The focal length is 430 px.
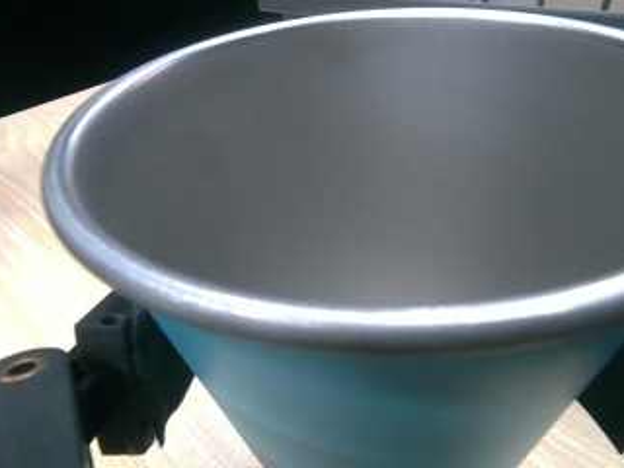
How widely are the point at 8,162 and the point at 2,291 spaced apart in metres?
0.154

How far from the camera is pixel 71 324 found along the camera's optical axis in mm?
188

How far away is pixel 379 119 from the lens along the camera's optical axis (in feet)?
0.306

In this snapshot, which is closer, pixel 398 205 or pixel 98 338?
pixel 98 338

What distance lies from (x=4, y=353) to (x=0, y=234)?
98 mm

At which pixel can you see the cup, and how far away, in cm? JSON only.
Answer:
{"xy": [406, 195], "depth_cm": 9.6}

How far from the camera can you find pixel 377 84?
0.092 metres

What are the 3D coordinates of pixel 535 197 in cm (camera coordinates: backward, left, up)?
(-8.1, -4.4, 0.7)

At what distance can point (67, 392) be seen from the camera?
58 millimetres

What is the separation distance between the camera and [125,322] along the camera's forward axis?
6.7 centimetres

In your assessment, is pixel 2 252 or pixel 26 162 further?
pixel 26 162

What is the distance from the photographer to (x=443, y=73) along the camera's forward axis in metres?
0.087

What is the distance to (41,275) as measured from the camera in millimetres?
216

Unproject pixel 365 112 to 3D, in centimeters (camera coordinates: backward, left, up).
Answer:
(-9.3, -1.2, 2.7)

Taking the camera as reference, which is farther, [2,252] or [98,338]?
[2,252]

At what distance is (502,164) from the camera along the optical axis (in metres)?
0.085

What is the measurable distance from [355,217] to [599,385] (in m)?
0.058

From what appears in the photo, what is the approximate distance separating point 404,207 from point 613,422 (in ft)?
0.184
